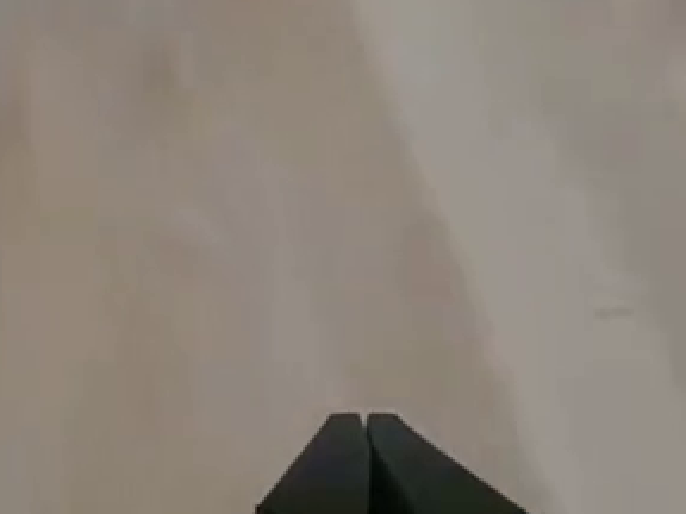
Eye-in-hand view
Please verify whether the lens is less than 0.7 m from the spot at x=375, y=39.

Yep.

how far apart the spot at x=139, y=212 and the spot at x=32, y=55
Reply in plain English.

The straight-line distance between the spot at x=139, y=212 and the spot at x=32, y=55 is 0.10 m.

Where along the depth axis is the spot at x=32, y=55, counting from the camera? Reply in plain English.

The image puts the spot at x=32, y=55 at a depth of 0.32 m.

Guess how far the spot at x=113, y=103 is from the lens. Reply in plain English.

Relative to the camera, the spot at x=113, y=103 sits at a depth of 0.30 m.

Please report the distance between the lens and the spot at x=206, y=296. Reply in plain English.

The depth of the spot at x=206, y=296 is 0.25 m.

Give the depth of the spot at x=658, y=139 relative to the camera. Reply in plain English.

The distance between the lens and the spot at x=658, y=139 is 0.26 m.

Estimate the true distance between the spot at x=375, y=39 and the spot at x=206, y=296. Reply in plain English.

Between the spot at x=375, y=39 and the spot at x=206, y=296, the distance is 0.12 m.

